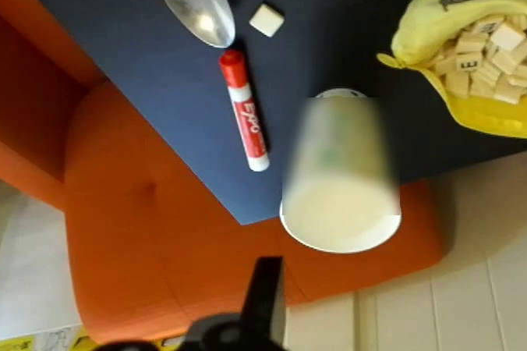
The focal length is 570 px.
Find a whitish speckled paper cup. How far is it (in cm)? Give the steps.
Location: (341, 215)
Endpoints: (329, 251), (370, 99)
Size in the image = sqrt((370 - 329)^2 + (251 - 99)^2) = 157 px
Real size: about 12.7 cm
Distance = focal length * real size / size in the image = 570 * 12.7 / 157 = 46.1 cm
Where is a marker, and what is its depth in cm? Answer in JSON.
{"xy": [231, 62], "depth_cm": 43.1}
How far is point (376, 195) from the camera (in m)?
0.402
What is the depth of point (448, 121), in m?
0.493
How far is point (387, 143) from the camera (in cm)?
51.5
